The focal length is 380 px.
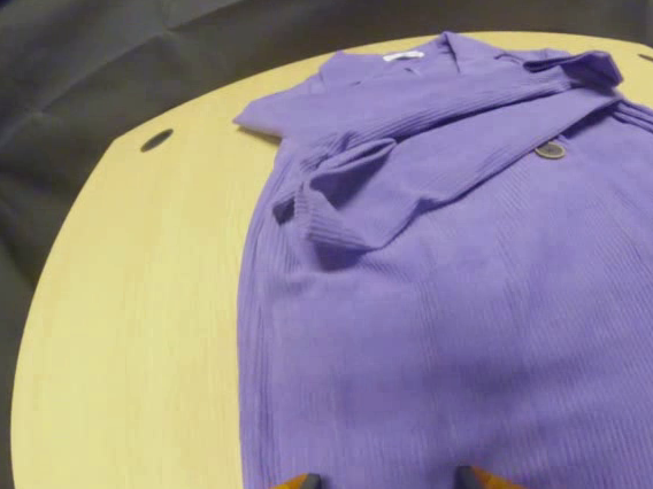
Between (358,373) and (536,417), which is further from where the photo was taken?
(358,373)

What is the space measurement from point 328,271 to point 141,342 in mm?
158

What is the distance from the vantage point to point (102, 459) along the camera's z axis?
0.185 meters

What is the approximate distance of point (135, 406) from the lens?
20.7 centimetres

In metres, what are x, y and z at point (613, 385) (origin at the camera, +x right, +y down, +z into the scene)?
(0.129, 0.066, 0.117)

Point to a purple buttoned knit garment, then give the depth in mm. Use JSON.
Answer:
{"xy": [521, 333], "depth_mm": 150}

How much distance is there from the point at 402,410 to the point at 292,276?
0.106 metres

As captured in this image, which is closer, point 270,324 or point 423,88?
point 270,324

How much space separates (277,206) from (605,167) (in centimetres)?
24.1

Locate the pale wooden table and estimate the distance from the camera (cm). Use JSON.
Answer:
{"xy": [141, 333], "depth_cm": 25.1}

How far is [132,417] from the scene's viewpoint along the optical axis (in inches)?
7.96

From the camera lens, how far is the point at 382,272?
0.199m

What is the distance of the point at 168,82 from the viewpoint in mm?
609

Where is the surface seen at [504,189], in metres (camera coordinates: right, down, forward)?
(0.113, -0.045, 0.219)

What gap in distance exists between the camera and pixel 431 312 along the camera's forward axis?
0.173m

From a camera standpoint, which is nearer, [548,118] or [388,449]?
[388,449]

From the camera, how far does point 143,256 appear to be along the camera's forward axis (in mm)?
318

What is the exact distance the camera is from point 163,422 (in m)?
0.192

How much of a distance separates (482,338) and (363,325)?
60 millimetres
